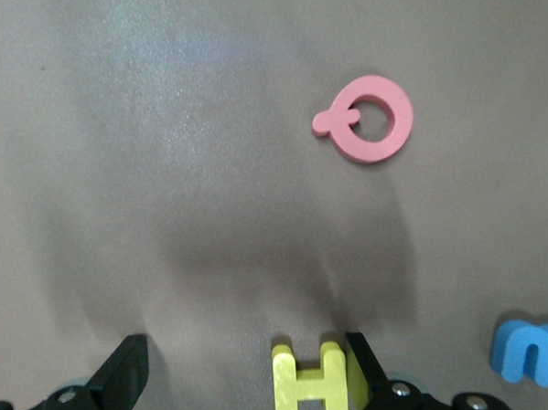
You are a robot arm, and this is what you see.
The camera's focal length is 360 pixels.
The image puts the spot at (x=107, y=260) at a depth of 14.5 centimeters.
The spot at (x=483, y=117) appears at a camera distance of 14.6 centimeters.
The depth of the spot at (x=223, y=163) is 14.5 centimeters.
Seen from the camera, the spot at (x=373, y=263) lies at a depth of 14.7 centimeters.
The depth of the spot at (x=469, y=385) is 14.9 centimeters.
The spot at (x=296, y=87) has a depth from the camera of 14.4 centimeters.
